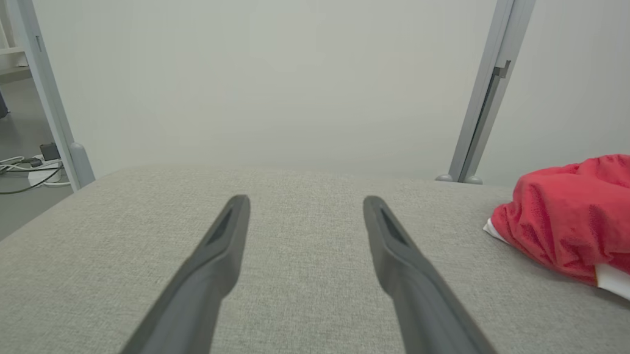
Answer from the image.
The spot at pixel column 144, row 205 and the spot at pixel column 112, row 124: which is further from the camera?
=> the spot at pixel column 112, row 124
For this image, is the spot at pixel column 30, row 287 less than 100 millimetres away from the camera?
=> no
How far back from the lens is the spot at pixel column 241, row 303?
=> 218 millimetres
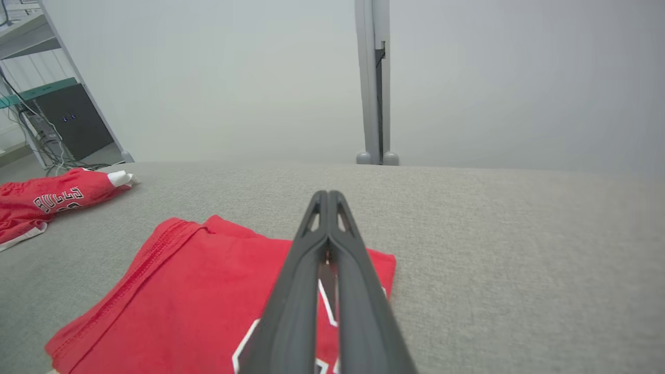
The spot at pixel column 548, row 36 and the spot at pixel column 220, row 298: which is further from the camera?
=> the spot at pixel column 548, row 36
For this image, is the spot at pixel column 142, row 192 less than 900 millimetres away from the camera?
=> yes
How far back from the lens is the spot at pixel column 174, row 22?
=> 640 millimetres
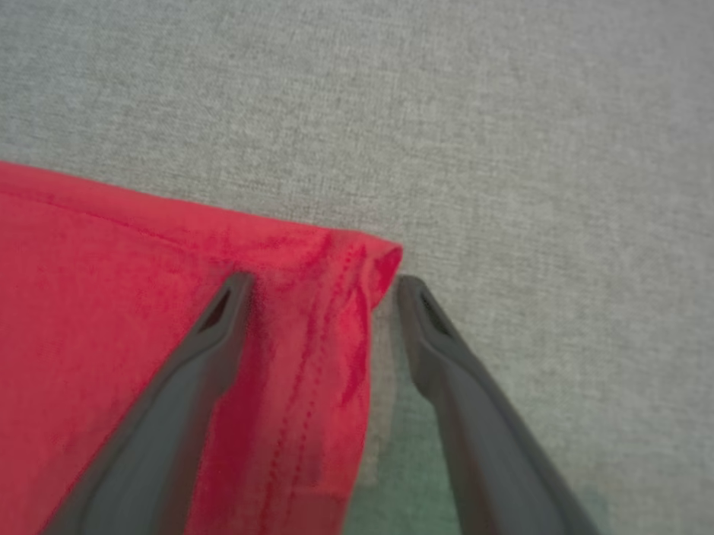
The spot at pixel column 696, row 203 and the spot at pixel column 232, row 521: which is further from the camera?
=> the spot at pixel column 696, row 203
For this image, is the spot at pixel column 89, row 195 less than 70 millimetres away from the camera?
=> no
How far back from the lens is the spot at pixel column 109, row 187?
=> 95 millimetres
